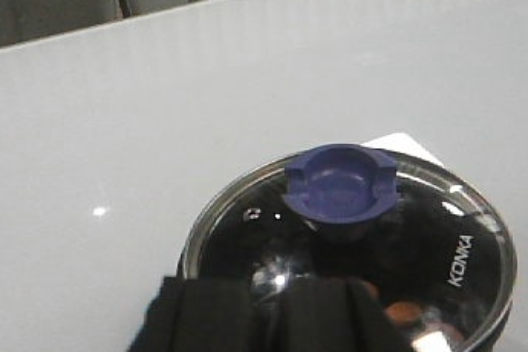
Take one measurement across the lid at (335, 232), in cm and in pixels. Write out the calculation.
Actual size ≈ 16.8 cm
Opposite edges: (220, 194), (509, 290)
Apparent size = √((509 - 220)² + (290 - 194)²) = 305 px
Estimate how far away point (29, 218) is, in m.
0.588
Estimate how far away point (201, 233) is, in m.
0.422
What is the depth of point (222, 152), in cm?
64.9
